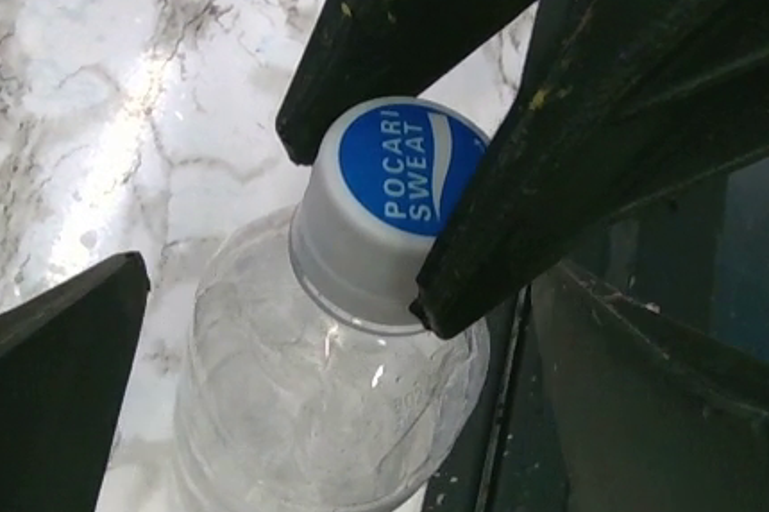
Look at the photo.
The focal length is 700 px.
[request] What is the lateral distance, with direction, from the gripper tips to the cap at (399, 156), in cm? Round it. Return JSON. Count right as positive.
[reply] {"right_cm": 1}
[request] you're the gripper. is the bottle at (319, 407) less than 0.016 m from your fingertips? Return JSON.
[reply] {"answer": false}
